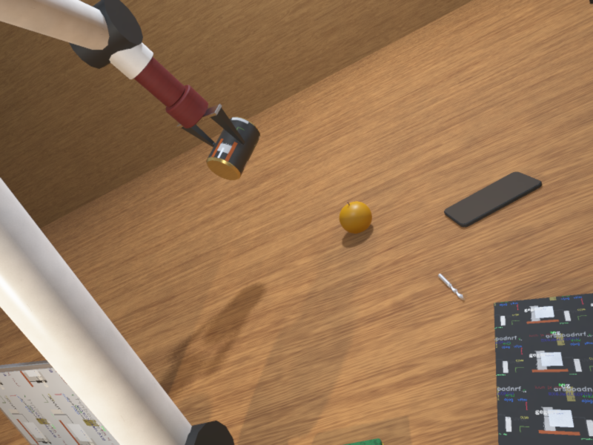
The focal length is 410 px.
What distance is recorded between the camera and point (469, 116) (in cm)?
108.6

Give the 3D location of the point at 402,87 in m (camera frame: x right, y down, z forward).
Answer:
(0.414, -0.523, 1.609)

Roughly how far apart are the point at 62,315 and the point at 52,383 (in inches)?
13.75

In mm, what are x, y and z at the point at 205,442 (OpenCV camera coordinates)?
(-93, 225, 423)

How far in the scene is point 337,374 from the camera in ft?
1.907

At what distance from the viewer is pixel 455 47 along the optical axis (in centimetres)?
173.5

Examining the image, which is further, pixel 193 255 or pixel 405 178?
pixel 193 255

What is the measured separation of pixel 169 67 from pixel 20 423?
7.651 feet

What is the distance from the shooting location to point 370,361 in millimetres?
572

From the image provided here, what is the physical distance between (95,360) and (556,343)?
1.508 ft

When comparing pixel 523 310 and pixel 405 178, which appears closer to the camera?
pixel 523 310

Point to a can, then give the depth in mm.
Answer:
(233, 151), 799 mm

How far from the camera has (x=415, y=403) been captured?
1.602 ft

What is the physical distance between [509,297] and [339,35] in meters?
2.321

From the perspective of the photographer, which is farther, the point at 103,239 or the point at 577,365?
the point at 103,239

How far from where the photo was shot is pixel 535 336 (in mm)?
458

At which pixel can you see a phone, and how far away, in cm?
[491, 199], 73.1 cm

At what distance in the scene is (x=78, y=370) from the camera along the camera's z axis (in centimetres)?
36.0

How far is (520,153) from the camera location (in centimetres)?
82.2
